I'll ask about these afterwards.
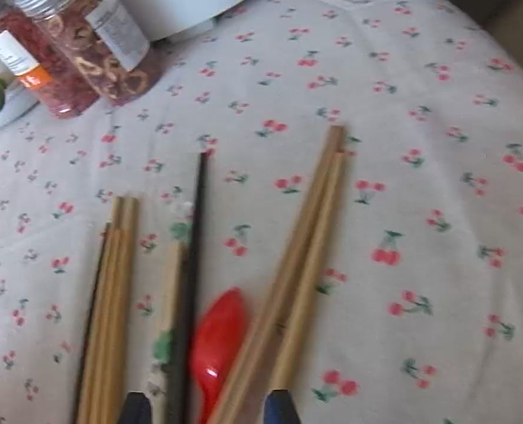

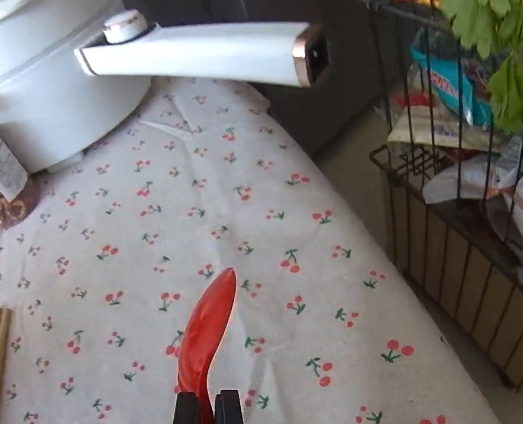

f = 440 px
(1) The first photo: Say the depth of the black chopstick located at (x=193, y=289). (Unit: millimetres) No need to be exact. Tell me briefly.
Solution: About 214 mm.
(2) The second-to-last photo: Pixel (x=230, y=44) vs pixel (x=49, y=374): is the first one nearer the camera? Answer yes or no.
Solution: no
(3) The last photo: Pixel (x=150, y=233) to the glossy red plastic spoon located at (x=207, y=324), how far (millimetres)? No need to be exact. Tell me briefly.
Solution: 222 mm or so.
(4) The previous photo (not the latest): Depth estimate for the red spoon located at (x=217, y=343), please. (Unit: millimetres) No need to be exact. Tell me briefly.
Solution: Close to 189 mm.
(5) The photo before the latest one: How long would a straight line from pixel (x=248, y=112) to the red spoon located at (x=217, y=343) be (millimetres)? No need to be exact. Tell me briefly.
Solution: That's roughly 150 mm.
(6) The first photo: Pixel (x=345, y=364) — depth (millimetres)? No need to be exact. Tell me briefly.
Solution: Roughly 172 mm.
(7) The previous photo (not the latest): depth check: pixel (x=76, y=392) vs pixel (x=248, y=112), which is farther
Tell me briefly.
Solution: I think pixel (x=248, y=112).
